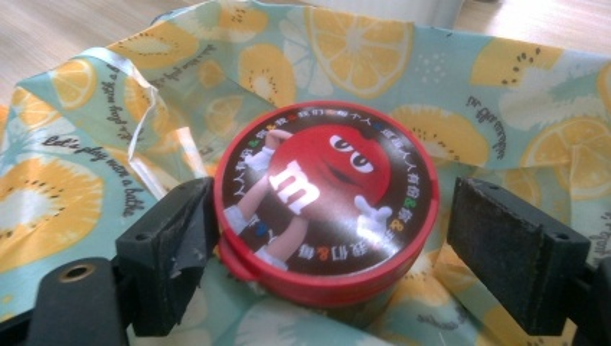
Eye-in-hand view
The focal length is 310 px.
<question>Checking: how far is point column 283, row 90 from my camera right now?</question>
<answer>Measured from the camera, point column 283, row 90 is 16.8 centimeters away.</answer>
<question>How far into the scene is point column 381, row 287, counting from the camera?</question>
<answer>In camera coordinates, point column 381, row 287 has a depth of 7.8 centimeters.</answer>
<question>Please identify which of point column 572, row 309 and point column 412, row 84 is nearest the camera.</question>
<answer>For point column 572, row 309 versus point column 412, row 84, closer to the camera is point column 572, row 309.</answer>
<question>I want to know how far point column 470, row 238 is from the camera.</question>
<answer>Point column 470, row 238 lies at roughly 8.9 centimeters from the camera.</answer>
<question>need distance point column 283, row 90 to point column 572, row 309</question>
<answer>As the crow flies, point column 283, row 90 to point column 572, row 309 is 14.3 centimeters.</answer>
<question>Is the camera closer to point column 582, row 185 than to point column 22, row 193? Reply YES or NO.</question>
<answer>NO</answer>
